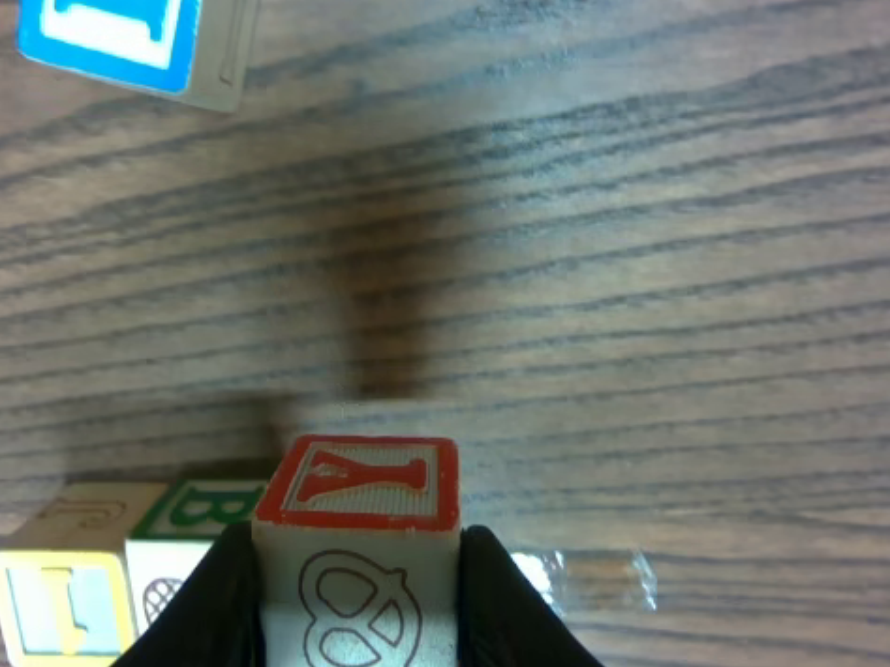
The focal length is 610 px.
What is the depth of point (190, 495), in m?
0.142
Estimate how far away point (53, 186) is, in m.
0.137
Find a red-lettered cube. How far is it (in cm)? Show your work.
Pixel: (355, 521)
Endpoints: (260, 555), (457, 555)
Apparent span = 457 - 260 = 197 px
True span ≈ 2.7 cm
Depth = focal length × true span / apparent span = 610 × 2.7 / 197 = 8.4 cm
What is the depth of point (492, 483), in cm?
14.8
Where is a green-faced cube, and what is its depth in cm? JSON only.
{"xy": [201, 506], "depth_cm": 13.7}
